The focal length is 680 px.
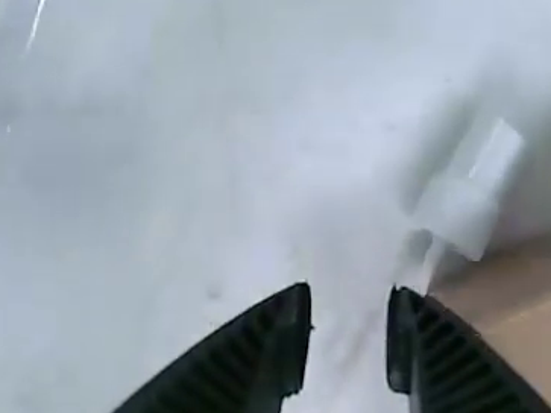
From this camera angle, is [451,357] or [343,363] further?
[343,363]

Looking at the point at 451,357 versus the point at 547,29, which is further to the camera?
the point at 547,29

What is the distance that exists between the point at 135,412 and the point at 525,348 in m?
0.145

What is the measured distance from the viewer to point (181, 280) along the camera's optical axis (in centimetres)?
20.5

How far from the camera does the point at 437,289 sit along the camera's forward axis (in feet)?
0.676

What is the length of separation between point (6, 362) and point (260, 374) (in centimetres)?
11.6

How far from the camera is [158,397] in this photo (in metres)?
0.105

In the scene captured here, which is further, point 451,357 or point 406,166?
point 406,166

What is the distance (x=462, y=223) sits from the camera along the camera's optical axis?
0.206 metres

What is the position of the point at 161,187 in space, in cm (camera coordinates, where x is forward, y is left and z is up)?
(20.4, 3.3, 0.5)

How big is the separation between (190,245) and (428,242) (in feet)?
0.236

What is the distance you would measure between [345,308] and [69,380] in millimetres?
82

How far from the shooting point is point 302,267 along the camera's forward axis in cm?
20.6

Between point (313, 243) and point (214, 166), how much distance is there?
0.037 metres

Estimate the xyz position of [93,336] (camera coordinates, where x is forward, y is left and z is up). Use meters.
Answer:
(0.204, 0.052, -0.038)

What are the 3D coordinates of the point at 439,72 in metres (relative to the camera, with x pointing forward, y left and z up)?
(0.208, -0.050, 0.042)

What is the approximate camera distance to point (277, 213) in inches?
8.09

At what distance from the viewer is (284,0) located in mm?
206

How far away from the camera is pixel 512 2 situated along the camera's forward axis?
8.29 inches

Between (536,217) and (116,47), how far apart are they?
0.136 meters

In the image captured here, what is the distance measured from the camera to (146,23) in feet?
0.671
